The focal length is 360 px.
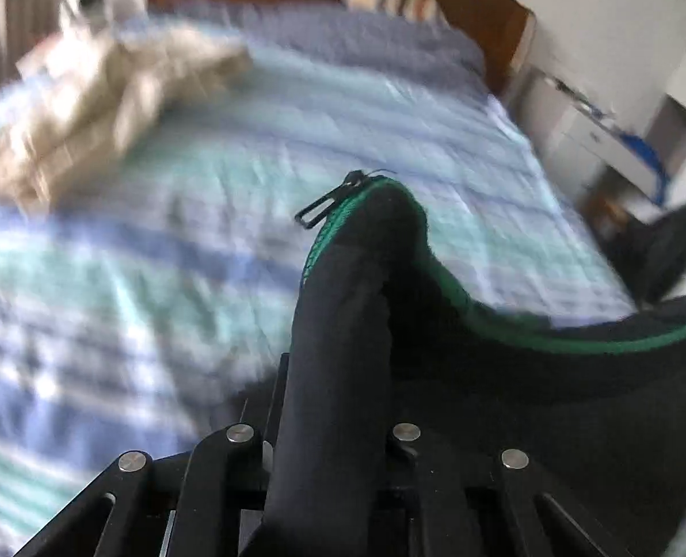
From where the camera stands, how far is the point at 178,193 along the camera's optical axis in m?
0.38

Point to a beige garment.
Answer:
(109,104)

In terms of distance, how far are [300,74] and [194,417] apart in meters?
0.87

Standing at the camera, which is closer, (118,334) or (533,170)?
(118,334)

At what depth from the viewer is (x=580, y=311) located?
538mm

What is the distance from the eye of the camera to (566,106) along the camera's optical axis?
54.40 inches

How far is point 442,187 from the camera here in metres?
0.65

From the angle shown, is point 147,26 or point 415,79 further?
point 415,79

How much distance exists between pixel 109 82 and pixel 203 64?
0.21m

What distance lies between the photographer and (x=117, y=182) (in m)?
0.35

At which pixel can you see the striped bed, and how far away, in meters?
(148, 249), 0.314 meters

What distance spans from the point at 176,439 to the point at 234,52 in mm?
721

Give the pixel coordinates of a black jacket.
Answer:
(522, 386)

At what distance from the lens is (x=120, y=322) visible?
256 mm

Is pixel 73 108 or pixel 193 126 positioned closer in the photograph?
pixel 73 108

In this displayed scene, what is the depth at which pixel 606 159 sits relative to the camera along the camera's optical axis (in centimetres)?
150.4

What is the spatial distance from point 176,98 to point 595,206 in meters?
2.29

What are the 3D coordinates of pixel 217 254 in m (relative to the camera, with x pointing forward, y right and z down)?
(0.345, -0.127, -0.025)

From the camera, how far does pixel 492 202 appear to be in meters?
0.69

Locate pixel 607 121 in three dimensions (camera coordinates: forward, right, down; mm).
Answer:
(1479, 1540, -885)

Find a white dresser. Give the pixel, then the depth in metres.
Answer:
[603, 134], 1.392 metres
